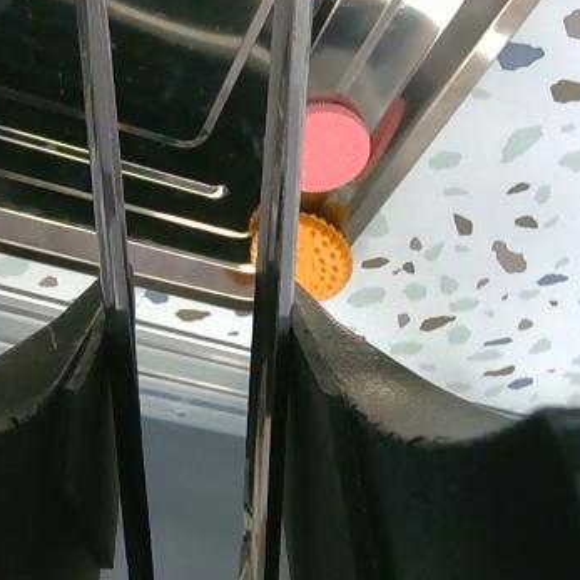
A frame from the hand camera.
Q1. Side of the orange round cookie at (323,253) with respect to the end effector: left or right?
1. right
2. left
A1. 1

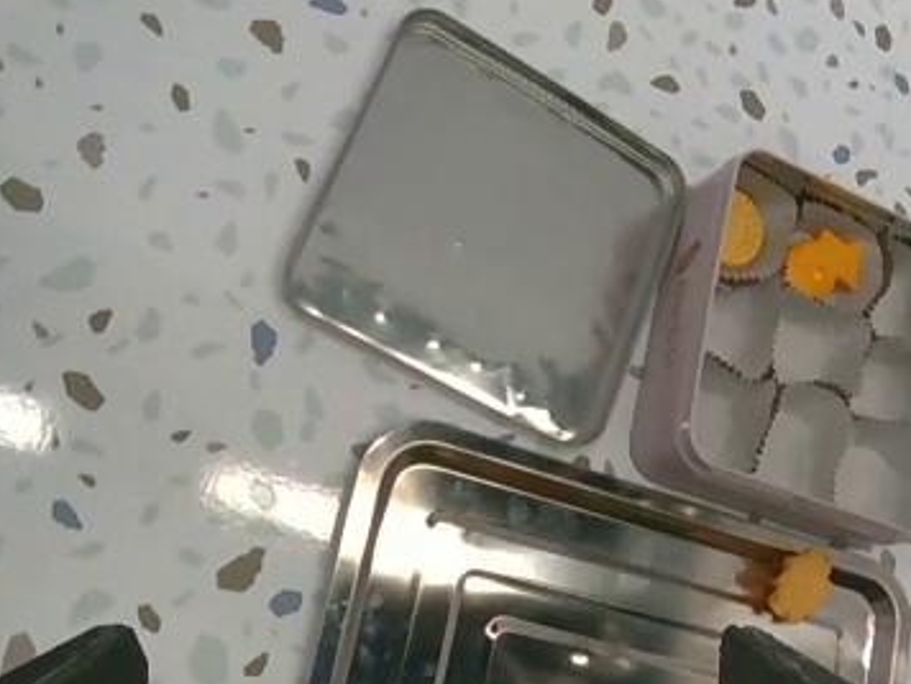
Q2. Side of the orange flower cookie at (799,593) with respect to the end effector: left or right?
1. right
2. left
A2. 1

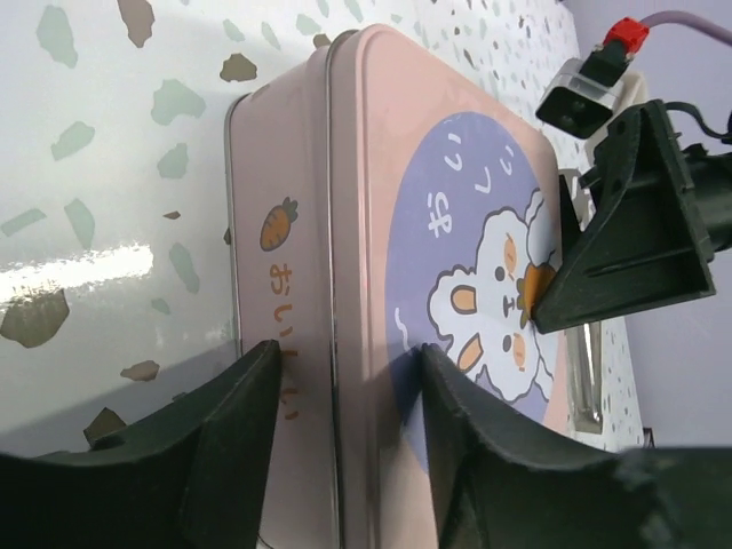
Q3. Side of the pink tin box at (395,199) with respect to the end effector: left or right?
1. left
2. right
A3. 2

